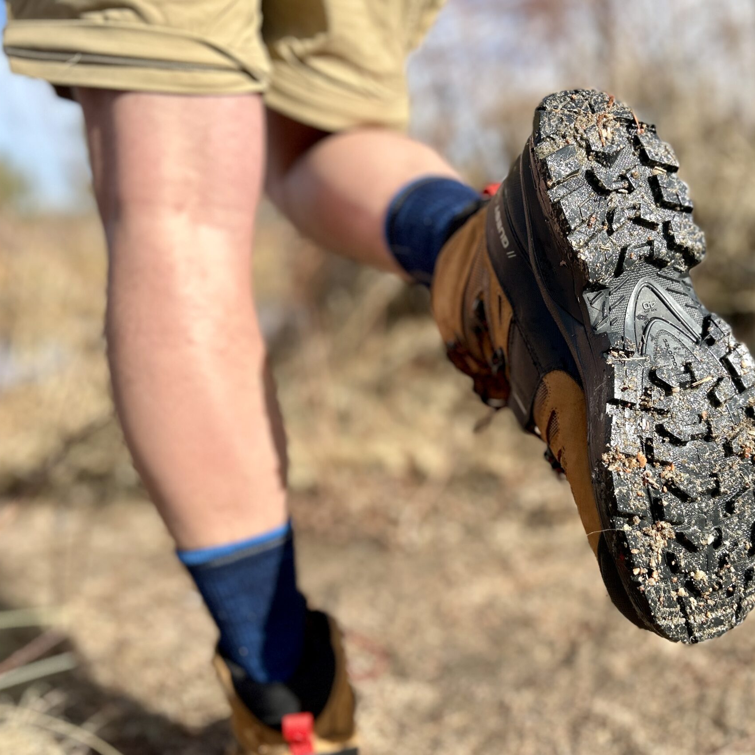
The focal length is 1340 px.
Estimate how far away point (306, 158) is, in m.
1.070
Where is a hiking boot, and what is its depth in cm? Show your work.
Location: (623, 366)
Edges: (537, 112), (722, 628)
Apparent size = √((722 - 537)² + (628 - 112)²) = 548 px
Actual size ≈ 31.2 cm
Distance from the camera = focal length · actual size / apparent size = 1340 · 31.2 / 548 = 76.3 cm
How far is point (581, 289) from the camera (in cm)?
76.7
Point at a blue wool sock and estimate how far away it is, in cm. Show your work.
Location: (254, 601)
Edges: (235, 542), (280, 680)
Apparent size = √((280 - 235)² + (680 - 542)²) = 145 px
Actual size ≈ 9.5 cm
Distance from the camera = focal length · actual size / apparent size = 1340 · 9.5 / 145 = 87.8 cm
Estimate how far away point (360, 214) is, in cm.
101.6
